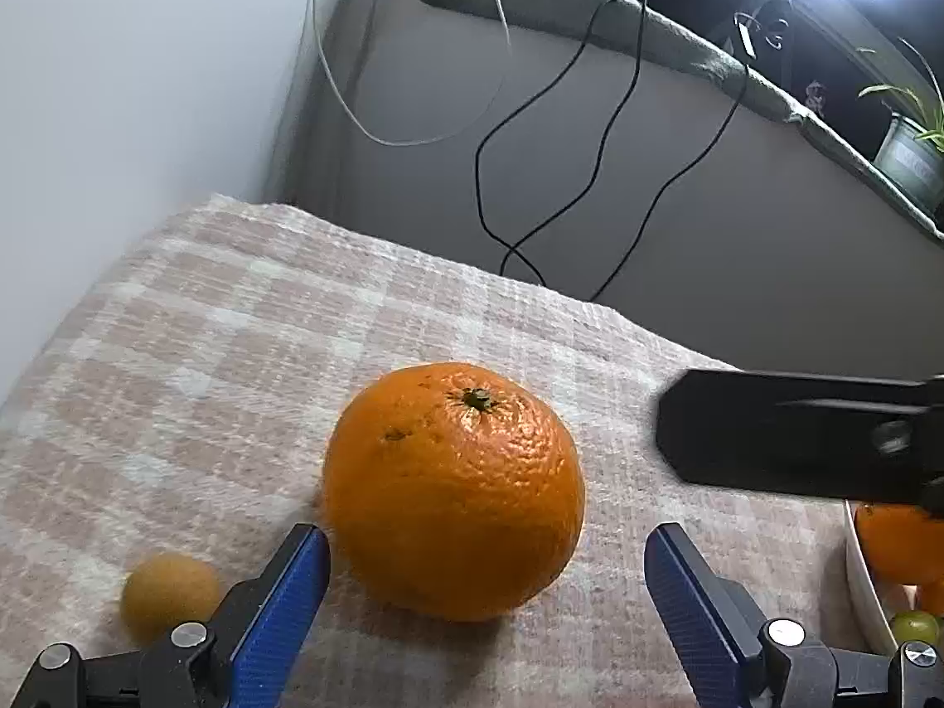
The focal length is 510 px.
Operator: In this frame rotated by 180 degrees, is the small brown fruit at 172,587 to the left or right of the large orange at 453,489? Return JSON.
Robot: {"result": "right"}
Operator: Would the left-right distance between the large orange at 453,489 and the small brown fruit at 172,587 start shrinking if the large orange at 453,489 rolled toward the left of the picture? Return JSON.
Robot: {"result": "yes"}
